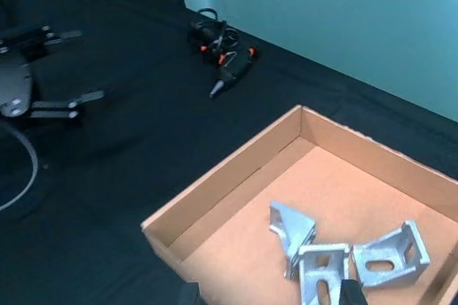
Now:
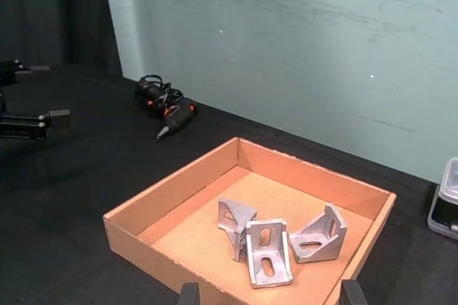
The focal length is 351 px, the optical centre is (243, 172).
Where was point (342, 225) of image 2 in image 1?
[422, 258]
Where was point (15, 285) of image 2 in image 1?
[63, 287]
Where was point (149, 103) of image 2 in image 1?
[202, 48]
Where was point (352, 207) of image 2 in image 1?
[442, 208]
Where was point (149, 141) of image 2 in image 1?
[203, 97]
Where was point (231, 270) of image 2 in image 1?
[280, 292]
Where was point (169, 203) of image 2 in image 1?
[216, 195]
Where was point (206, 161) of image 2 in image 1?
[261, 141]
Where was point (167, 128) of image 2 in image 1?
[221, 83]
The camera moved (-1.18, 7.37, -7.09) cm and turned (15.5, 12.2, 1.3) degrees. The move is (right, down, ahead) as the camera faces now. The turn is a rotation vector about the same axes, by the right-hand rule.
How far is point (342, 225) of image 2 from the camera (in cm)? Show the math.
Same point in image 1: (422, 258)
Lens distortion: small
Corrected for the turn = (422, 258) rotated by (-15.5, -12.2, -1.3) degrees = (352, 353)
Parallax in y = 353 - 225 = 128 px
Pixels from centre = 353 - 172 = 181 px
Depth = (focal length · move down - pixels from centre · move ahead) / parallax = (351 · 7.37 - 181 · (-7.09)) / 128 = (2586.87 - (-1283.29)) / 128 = 3870.16 / 128 = 30.2 cm
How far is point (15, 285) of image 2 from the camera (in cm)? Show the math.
Same point in image 1: (63, 287)
Lens distortion: small
Corrected for the turn = (63, 287) rotated by (-15.5, -12.2, -1.3) degrees = (-81, 445)
Parallax in y = 445 - 285 = 160 px
Pixels from centre = 445 - 172 = 273 px
Depth = (focal length · move down - pixels from centre · move ahead) / parallax = (351 · 7.37 - 273 · (-7.09)) / 160 = (2586.87 - (-1935.57)) / 160 = 4522.44 / 160 = 28.3 cm
